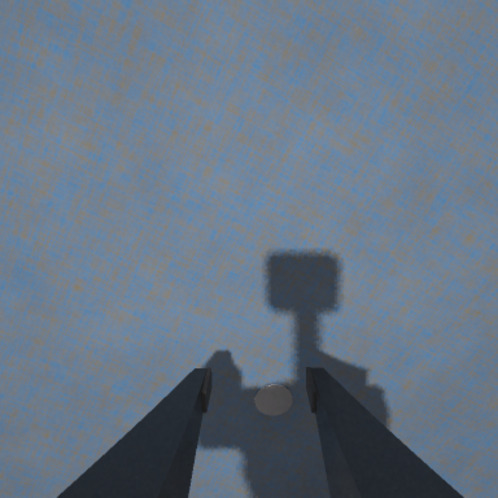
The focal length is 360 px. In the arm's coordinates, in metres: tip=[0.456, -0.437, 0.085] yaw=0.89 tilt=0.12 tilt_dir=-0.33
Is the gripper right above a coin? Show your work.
Coin: at (274, 398)
Where the gripper would land: (255, 326)
Error right in the image: about 0.011 m
Error up in the image: about -0.050 m
Image right, in the arm's axes = (cos(yaw), sin(yaw)) = (cos(0.89), sin(0.89)) = (0.629, 0.777)
Image up, in the arm's axes = (-sin(yaw), cos(yaw)) = (-0.777, 0.629)
Move = error right * image right + error up * image up = 0.011 * (0.629, 0.777) + (-0.050) * (-0.777, 0.629) = (0.046, -0.023) m
Goal = tip + move = (0.456, -0.437) + (0.046, -0.023) = (0.502, -0.460) m
Length of the move = sqrt(0.046^2 + (-0.023)^2) = 0.051 m
Lined up (within 0.02 m)? 0.051 >= 0.02, so no
